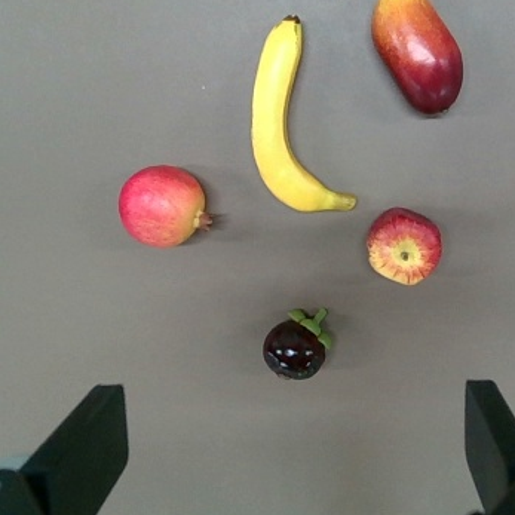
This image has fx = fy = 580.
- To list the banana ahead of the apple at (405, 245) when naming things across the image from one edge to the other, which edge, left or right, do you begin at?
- left
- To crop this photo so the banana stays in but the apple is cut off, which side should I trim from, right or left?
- right
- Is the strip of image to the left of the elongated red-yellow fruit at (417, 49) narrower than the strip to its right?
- no
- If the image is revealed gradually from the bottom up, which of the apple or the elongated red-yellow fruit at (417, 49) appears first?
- the apple
